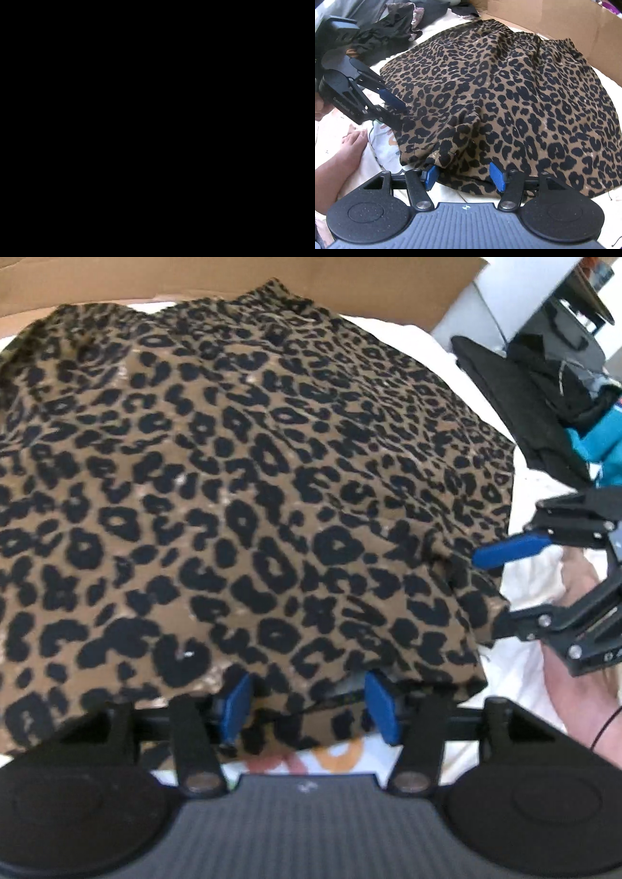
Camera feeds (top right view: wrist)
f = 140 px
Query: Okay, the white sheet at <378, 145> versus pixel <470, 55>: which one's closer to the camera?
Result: The white sheet at <378, 145>.
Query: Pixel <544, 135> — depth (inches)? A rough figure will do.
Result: 7 in.
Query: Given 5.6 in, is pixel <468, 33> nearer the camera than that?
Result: Nope.
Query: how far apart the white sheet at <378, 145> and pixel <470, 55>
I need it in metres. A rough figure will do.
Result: 0.27 m.
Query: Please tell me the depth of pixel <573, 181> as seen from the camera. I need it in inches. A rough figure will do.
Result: 6 in.
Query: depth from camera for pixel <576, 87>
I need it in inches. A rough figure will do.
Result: 9 in.
